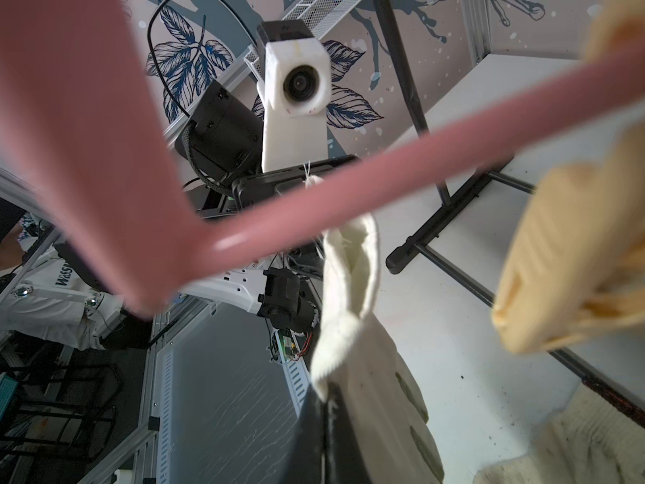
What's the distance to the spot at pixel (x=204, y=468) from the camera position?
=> The camera is separated from the spot at pixel (x=204, y=468) by 0.537 m.
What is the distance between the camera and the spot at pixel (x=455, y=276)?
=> The distance between the lens and the spot at pixel (x=455, y=276) is 0.453 m.
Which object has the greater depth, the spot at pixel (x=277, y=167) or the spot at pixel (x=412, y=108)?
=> Checking the spot at pixel (x=277, y=167) against the spot at pixel (x=412, y=108), the farther from the camera turns out to be the spot at pixel (x=412, y=108).
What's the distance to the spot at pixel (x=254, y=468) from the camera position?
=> Along the camera's viewing axis, the spot at pixel (x=254, y=468) is 0.482 m out.
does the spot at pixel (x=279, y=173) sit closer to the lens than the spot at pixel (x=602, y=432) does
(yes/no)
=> yes
